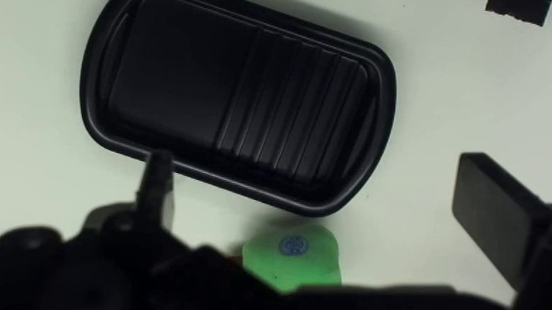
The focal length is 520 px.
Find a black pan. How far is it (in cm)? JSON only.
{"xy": [173, 79], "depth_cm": 46.4}
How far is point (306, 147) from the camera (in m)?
0.465
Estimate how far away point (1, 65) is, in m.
0.471
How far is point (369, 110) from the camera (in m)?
0.440
